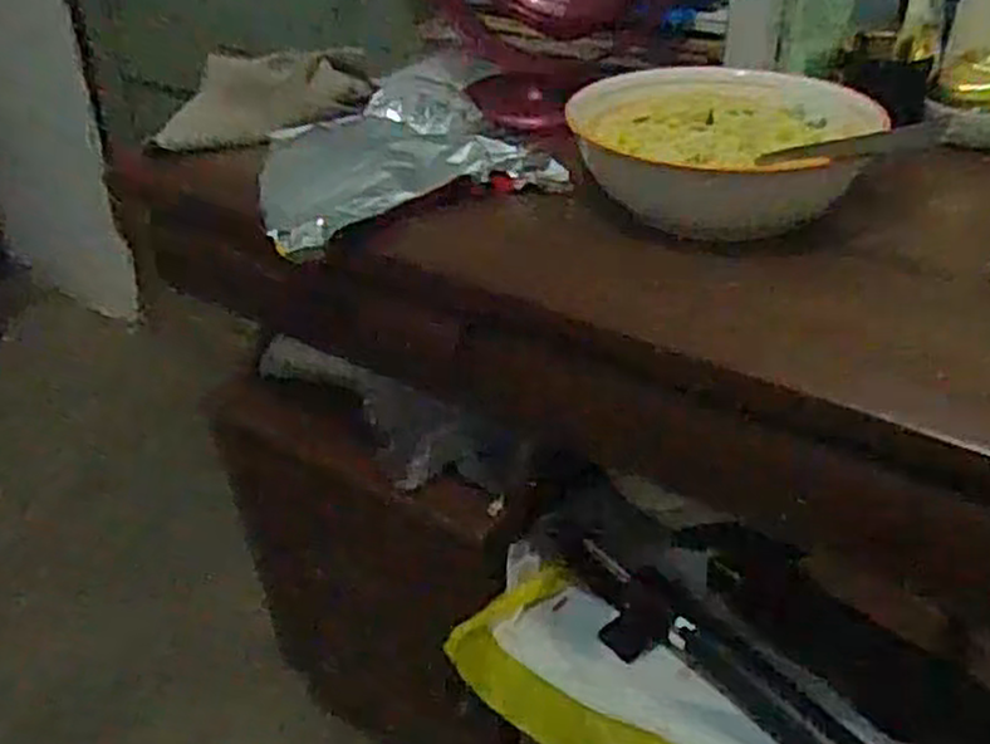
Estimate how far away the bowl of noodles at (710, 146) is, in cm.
53.7
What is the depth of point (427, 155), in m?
0.631
